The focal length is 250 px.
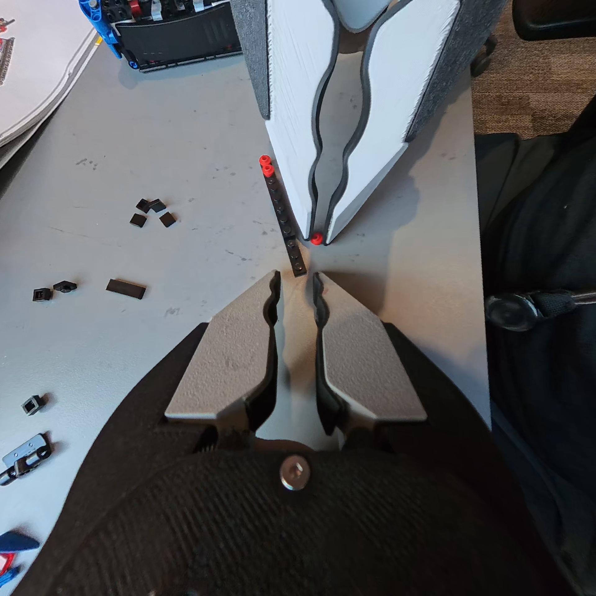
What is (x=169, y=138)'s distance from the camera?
18.9cm

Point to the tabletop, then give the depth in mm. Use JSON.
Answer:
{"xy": [403, 258], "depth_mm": 154}

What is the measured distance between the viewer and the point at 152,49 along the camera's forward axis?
19.1cm

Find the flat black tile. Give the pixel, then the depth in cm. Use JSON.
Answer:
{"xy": [125, 289], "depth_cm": 16.0}

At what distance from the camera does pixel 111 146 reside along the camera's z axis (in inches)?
7.51

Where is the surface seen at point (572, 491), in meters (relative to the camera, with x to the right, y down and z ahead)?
(0.214, 0.151, 0.194)

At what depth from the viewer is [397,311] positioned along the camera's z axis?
14.7 centimetres

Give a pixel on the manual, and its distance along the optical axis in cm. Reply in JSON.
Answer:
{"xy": [35, 64], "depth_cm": 21.5}

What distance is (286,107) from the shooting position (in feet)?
0.349

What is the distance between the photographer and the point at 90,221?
6.96 inches

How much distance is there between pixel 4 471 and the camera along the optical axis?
135 mm

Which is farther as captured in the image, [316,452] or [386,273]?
[386,273]

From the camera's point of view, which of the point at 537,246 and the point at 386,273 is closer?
the point at 386,273

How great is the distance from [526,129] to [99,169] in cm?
135.5

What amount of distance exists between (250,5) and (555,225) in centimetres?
21.5

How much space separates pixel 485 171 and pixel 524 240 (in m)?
0.110

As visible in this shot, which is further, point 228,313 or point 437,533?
point 228,313

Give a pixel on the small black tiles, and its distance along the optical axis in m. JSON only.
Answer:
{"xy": [156, 205], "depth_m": 0.170}

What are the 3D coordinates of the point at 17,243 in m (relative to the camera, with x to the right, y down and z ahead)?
(-0.198, -0.039, 0.176)

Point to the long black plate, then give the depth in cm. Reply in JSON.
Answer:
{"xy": [283, 219], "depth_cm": 16.1}

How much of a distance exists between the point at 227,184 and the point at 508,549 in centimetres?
20.0

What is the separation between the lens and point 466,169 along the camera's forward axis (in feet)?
0.539

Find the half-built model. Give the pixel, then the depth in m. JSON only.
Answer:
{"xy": [174, 35], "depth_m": 0.183}
